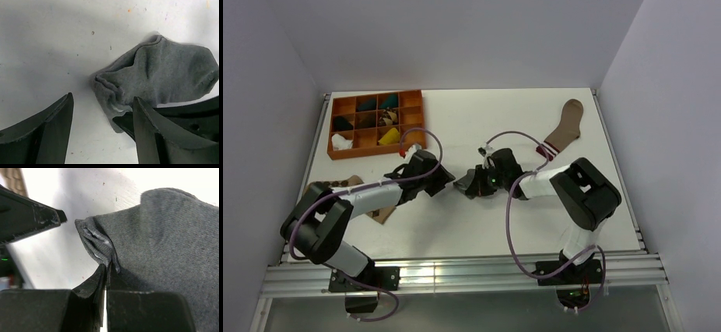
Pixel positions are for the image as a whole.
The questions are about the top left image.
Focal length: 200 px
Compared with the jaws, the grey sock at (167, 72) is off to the right.
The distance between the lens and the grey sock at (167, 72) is 26cm.
